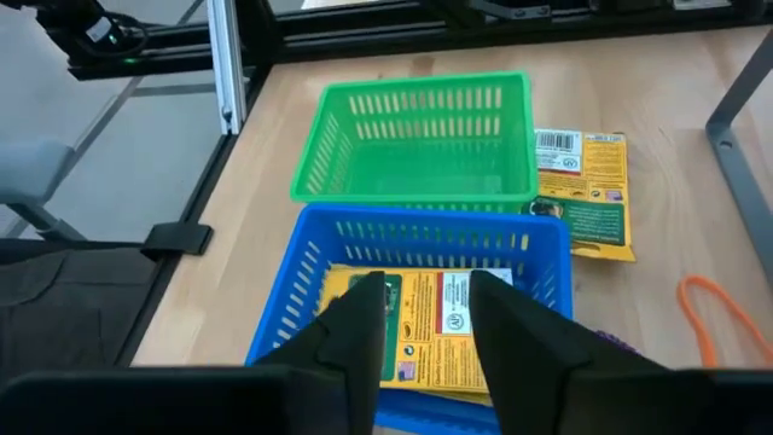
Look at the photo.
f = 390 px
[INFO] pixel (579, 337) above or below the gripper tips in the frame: Below.
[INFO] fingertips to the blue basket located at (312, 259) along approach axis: 11.8 cm.
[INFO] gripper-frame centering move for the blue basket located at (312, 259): Left: 5.7 cm, down: 5.0 cm.
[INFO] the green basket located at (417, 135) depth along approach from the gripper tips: 23.7 cm.
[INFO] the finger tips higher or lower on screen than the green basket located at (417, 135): Lower.
